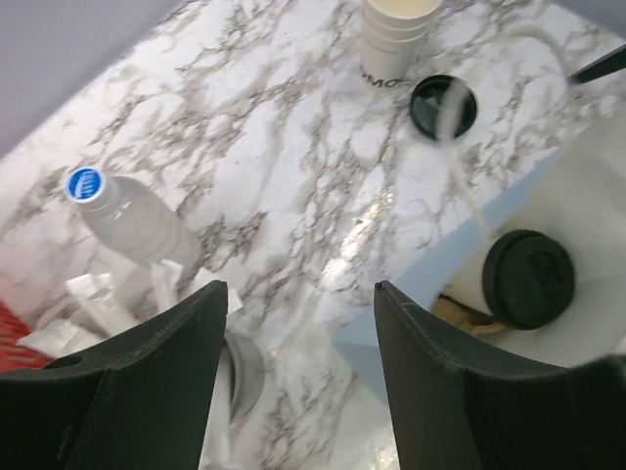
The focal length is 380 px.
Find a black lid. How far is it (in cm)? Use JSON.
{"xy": [529, 268], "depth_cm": 33.3}
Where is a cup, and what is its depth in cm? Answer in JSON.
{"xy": [387, 58], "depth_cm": 47.4}
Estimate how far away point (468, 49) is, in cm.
57.5
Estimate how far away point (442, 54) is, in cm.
57.1
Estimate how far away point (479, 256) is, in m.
0.341
